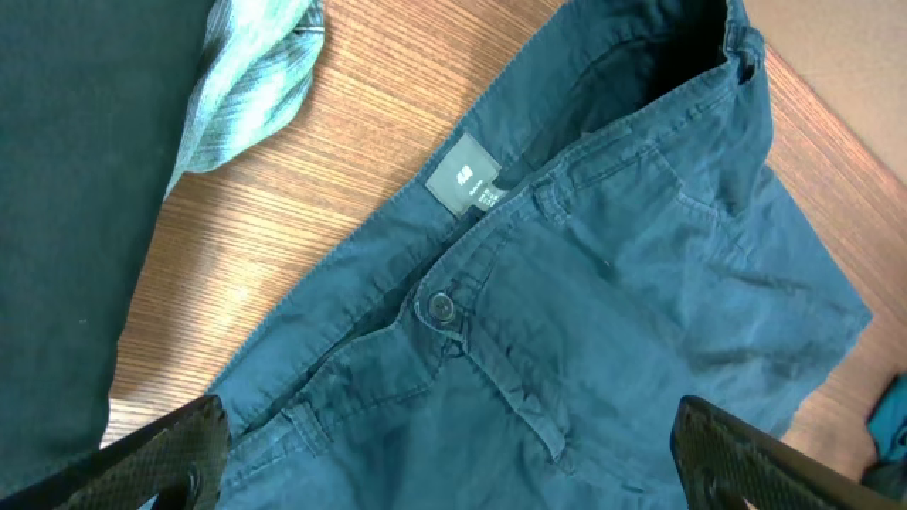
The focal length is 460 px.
How far in the gripper's pointing direction does the denim at (x=464, y=374) lie beyond the fingertips? Measure in centimetres.
~12.7 cm.

The metal button — how far ahead of the fingertips along the approach axis? Measure in centimetres.
~13.4 cm.

